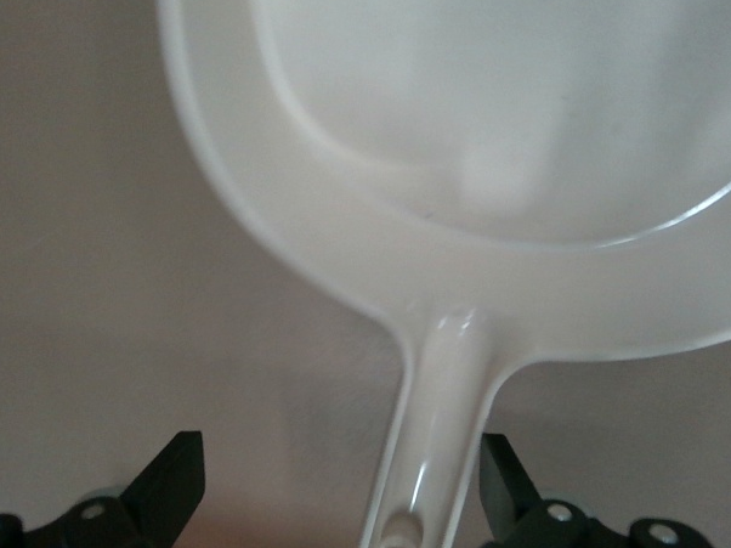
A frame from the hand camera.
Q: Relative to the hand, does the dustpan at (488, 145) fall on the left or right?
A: I'd say right.
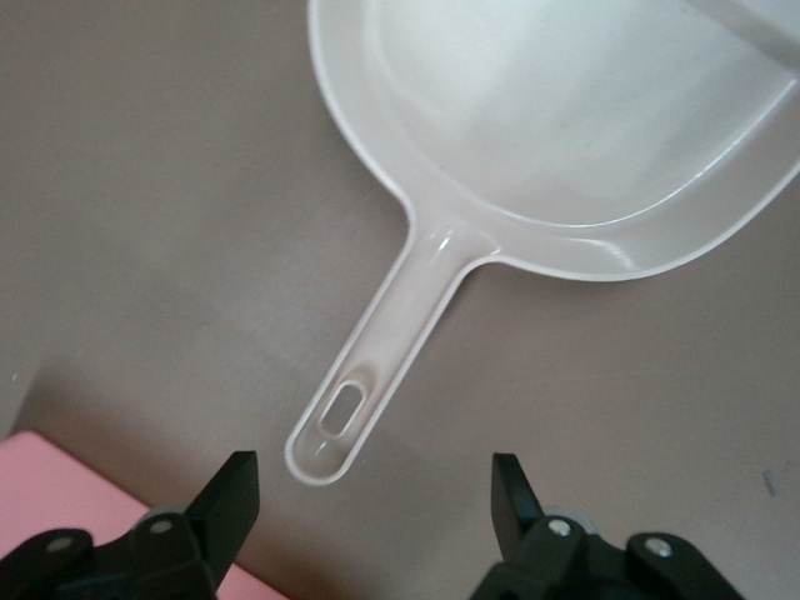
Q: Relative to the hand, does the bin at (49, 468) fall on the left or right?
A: I'd say left.
